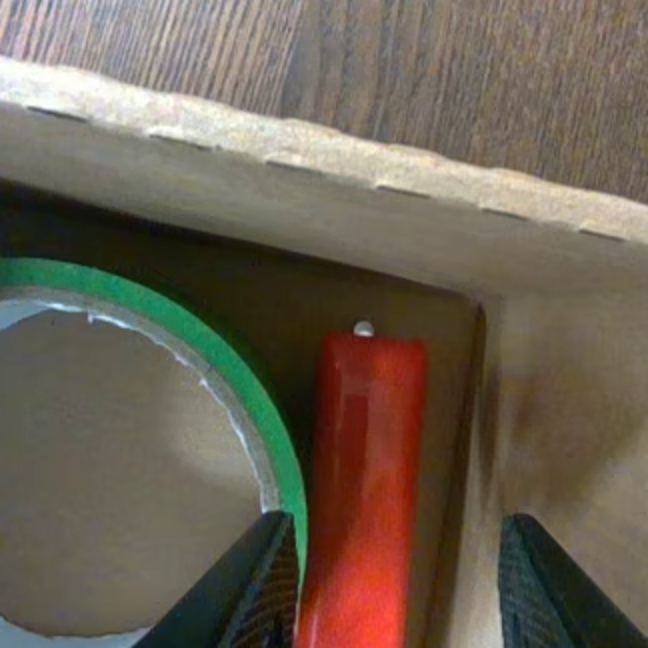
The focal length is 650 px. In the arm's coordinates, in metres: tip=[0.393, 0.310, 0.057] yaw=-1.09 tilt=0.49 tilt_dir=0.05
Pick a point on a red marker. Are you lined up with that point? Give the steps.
Red marker: pixel (373, 375)
Spot straight below the gripper: (364, 484)
Error right in the image: about 0.002 m
Error up in the image: about 0.021 m
Image right, in the arm's axes = (cos(yaw), sin(yaw)) = (cos(-1.09), sin(-1.09)) = (0.462, -0.887)
Image up, in the arm's axes = (-sin(yaw), cos(yaw)) = (0.887, 0.462)
Move = error right * image right + error up * image up = 0.002 * (0.462, -0.887) + 0.021 * (0.887, 0.462) = (0.020, 0.008) m
Goal = tip + move = (0.393, 0.310) + (0.020, 0.008) = (0.413, 0.318) m
Length of the move = sqrt(0.020^2 + 0.008^2) = 0.022 m
Lined up (within 0.02 m)? 0.022 >= 0.02, so no
